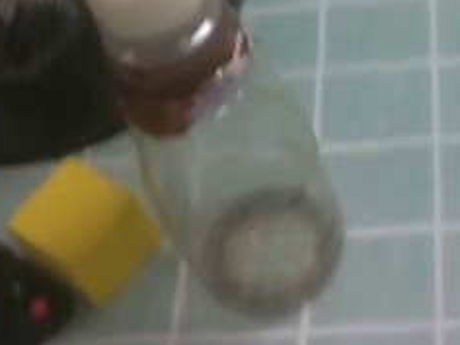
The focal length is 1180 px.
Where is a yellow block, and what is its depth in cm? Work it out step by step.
Pixel: (84, 227)
Endpoints: (39, 187), (135, 271)
Size in pixels = sqrt((135 - 39)**2 + (271 - 187)**2) = 128 px
Actual size ~ 4.7 cm
Distance from the camera = focal length * actual size / size in pixels = 1180 * 4.7 / 128 = 43.3 cm
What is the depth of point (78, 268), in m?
0.41
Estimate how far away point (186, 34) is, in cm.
32.5
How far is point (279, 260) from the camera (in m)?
0.40
